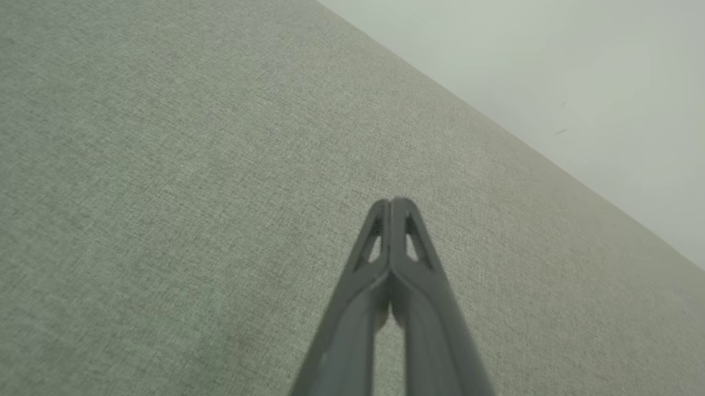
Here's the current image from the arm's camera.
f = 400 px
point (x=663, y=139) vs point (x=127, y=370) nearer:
Point (x=127, y=370)
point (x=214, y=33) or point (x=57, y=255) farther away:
Point (x=214, y=33)
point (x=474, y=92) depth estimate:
25 inches
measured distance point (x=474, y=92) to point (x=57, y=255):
24 inches
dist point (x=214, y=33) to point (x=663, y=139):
27 inches
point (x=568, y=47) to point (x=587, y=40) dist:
1 inch
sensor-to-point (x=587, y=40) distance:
22 inches
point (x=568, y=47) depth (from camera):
22 inches
